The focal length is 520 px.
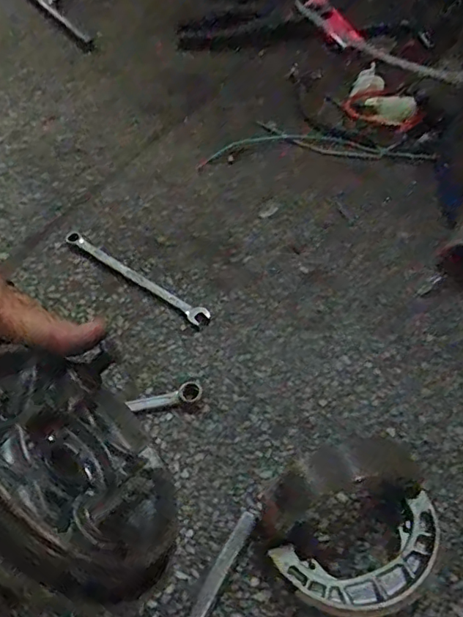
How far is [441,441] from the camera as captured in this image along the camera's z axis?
35.2 cm

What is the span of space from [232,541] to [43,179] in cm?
34.0

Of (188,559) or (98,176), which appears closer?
(188,559)

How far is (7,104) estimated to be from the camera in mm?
517

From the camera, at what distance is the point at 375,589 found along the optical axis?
11.22 inches

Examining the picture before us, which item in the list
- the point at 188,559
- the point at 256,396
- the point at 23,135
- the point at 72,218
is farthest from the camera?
the point at 23,135

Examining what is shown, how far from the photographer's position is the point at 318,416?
0.357m

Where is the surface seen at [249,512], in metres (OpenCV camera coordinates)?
(0.011, 0.129, 0.317)

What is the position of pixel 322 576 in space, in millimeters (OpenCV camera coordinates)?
(52, 153, 285)

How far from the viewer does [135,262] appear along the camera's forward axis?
16.57 inches

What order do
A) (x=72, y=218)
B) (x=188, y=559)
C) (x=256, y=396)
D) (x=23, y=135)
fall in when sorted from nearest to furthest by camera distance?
(x=188, y=559)
(x=256, y=396)
(x=72, y=218)
(x=23, y=135)

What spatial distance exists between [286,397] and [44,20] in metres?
0.517

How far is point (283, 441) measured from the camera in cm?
34.5

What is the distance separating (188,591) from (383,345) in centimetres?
21.8

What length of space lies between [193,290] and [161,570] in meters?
0.205

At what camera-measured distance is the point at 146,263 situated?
0.421 metres

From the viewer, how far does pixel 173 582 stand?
0.958 ft

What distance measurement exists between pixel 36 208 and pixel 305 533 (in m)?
0.337

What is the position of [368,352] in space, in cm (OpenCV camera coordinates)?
(10.0, 3.3, 38.4)

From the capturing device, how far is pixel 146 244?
434mm

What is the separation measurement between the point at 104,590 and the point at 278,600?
0.336ft

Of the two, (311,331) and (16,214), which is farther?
(16,214)

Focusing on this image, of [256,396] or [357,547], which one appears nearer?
[357,547]
